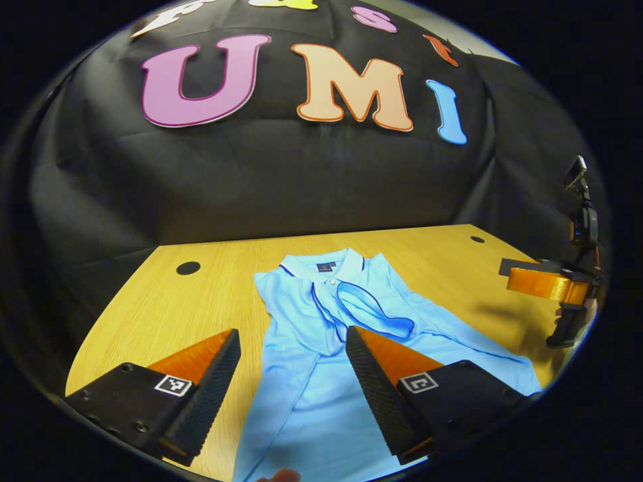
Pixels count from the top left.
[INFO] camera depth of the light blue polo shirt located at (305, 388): 6.5 inches.
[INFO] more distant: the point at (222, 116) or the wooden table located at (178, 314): The point at (222, 116).
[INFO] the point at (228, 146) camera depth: 15.2 inches.
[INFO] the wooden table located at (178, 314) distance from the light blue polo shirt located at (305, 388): 8.5 inches.
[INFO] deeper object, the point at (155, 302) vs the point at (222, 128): The point at (222, 128).
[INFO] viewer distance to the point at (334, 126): 16.7 inches.
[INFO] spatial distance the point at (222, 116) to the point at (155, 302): 17.1 inches.
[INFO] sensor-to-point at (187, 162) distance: 14.6 inches.
